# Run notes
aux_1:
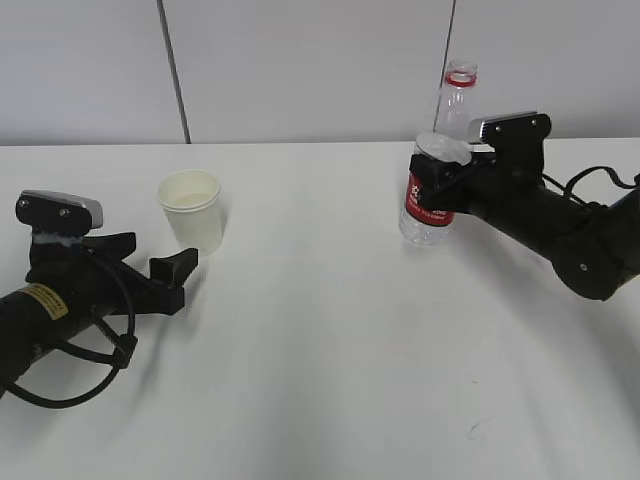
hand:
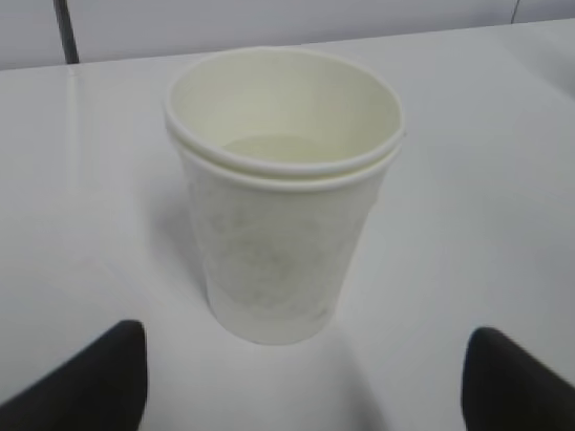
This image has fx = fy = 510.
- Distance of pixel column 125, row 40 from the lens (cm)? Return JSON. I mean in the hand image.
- {"estimate_cm": 44}
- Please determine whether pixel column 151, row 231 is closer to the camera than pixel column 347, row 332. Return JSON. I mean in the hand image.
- {"estimate": false}
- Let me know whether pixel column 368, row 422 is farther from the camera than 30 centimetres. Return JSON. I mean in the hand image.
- {"estimate": false}
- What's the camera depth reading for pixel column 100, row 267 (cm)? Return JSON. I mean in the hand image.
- {"estimate_cm": 26}
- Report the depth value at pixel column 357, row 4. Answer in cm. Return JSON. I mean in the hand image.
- {"estimate_cm": 50}
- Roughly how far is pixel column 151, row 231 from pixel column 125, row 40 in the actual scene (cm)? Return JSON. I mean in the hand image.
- {"estimate_cm": 23}
